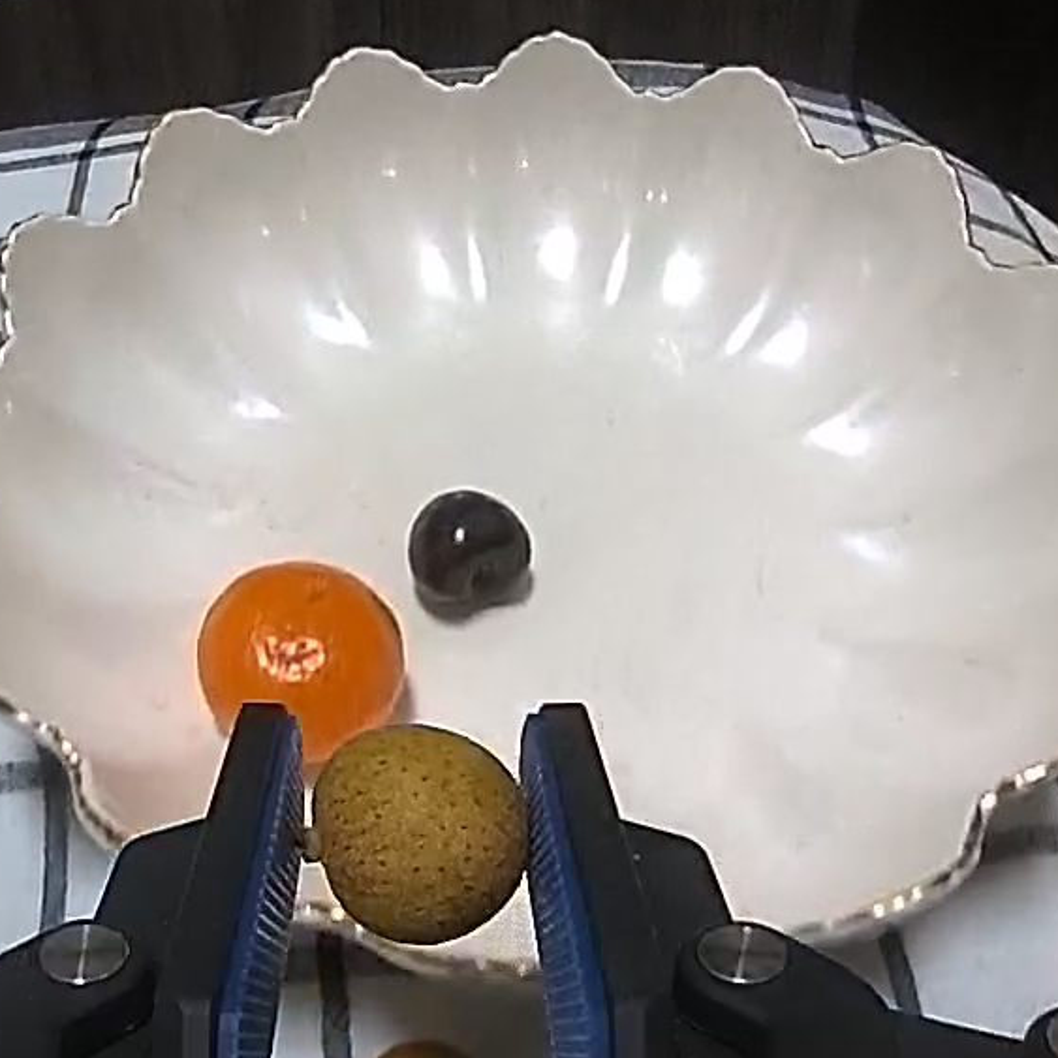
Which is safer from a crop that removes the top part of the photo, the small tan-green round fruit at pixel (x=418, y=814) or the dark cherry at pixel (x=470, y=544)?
The small tan-green round fruit
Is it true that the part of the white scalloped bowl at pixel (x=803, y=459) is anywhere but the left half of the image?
Yes
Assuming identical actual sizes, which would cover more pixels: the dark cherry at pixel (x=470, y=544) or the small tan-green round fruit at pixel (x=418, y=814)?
The small tan-green round fruit
